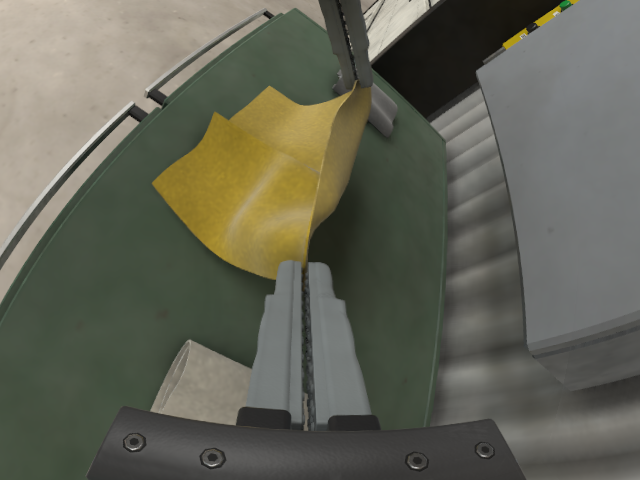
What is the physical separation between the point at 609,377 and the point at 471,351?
7.59 inches

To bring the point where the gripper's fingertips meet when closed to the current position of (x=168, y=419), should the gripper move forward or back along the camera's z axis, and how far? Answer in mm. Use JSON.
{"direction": "back", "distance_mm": 114}

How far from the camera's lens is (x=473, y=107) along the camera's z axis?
64.8cm

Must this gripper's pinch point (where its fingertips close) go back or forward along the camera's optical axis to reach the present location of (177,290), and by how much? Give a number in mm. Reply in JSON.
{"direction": "forward", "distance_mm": 46}

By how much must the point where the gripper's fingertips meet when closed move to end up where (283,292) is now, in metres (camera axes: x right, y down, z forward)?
(-0.006, 0.002, -0.037)

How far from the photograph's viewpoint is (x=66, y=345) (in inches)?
6.02

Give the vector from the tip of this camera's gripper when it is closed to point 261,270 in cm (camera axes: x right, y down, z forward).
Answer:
(-2.9, 0.1, 4.3)

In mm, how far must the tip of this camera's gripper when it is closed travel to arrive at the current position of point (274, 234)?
40

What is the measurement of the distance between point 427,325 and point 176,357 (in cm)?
27.9

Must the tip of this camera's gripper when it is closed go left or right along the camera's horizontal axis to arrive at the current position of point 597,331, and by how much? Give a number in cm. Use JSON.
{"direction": "right", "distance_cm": 15.8}

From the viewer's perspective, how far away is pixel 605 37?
0.20 m

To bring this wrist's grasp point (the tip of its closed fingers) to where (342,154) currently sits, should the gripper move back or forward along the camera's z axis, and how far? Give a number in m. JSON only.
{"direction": "forward", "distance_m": 0.055}

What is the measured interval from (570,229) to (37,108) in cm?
163.2

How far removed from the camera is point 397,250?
1.234 feet

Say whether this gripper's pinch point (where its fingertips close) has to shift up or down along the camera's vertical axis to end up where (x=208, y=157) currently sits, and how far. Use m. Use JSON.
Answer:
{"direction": "up", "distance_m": 0.088}

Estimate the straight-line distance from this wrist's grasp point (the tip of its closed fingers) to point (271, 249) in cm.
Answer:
3.8

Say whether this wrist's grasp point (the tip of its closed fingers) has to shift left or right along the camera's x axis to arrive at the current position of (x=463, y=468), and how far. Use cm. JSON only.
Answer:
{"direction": "right", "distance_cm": 3.5}

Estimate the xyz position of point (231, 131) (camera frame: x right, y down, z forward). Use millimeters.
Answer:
(-73, -89, 254)

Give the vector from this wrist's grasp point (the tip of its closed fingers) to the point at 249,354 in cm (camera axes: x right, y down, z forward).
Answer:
(-4.3, 6.5, 6.0)

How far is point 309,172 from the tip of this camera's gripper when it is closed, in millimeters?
96
